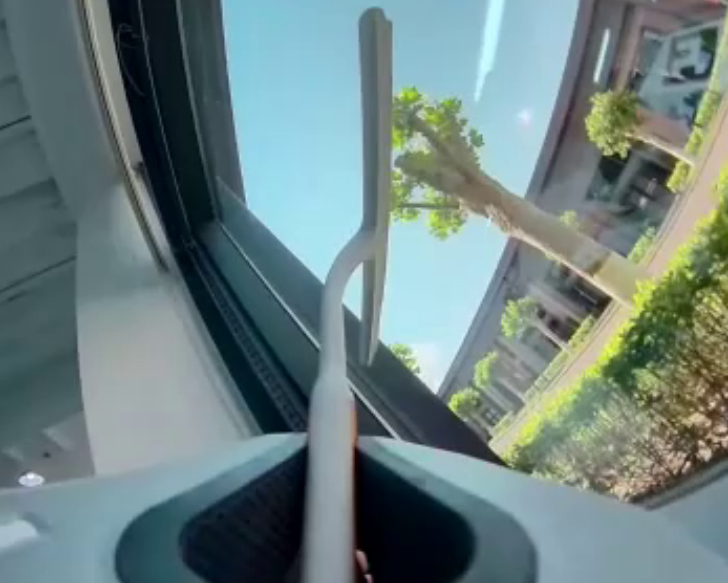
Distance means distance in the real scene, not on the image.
Operator: What distance is there between point x=53, y=225 and point x=458, y=472?
Robot: The distance separating point x=53, y=225 and point x=458, y=472 is roughly 68.8 inches.
Operator: What distance separates point x=286, y=472 from the camera?
Robot: Point x=286, y=472 is at a depth of 3.3 inches.
Operator: Point x=53, y=225 — depth?
Robot: Point x=53, y=225 sits 40.9 inches from the camera.
Operator: farther from camera: point x=345, y=456 or point x=185, y=391?
Robot: When point x=345, y=456 and point x=185, y=391 are compared by camera distance, the farther is point x=185, y=391.
Operator: Tell me: point x=131, y=24 or point x=458, y=472, which is nearer the camera?
Robot: When point x=131, y=24 and point x=458, y=472 are compared by distance to the camera, the closer is point x=458, y=472.
Operator: how far between point x=131, y=24 and point x=345, y=456
Robot: From point x=131, y=24 to point x=345, y=456 it is 22.2 inches.
